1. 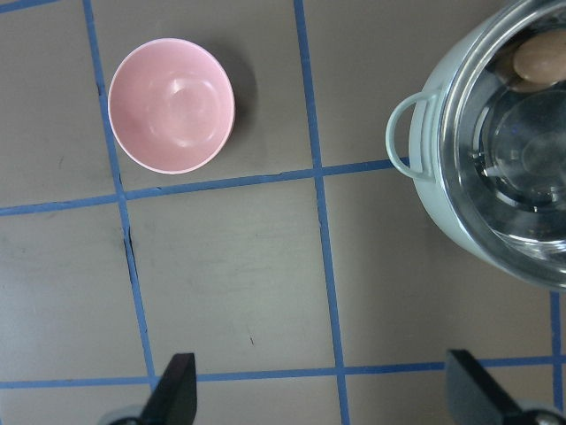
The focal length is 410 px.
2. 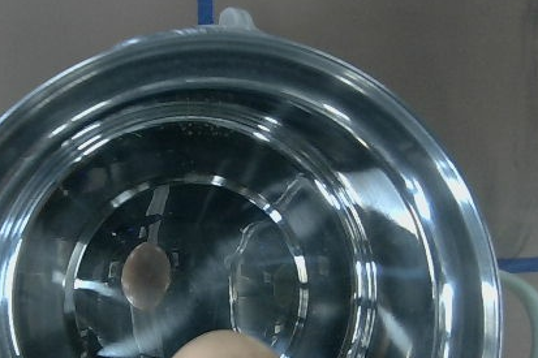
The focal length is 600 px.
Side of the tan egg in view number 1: right.
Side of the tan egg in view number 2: left.
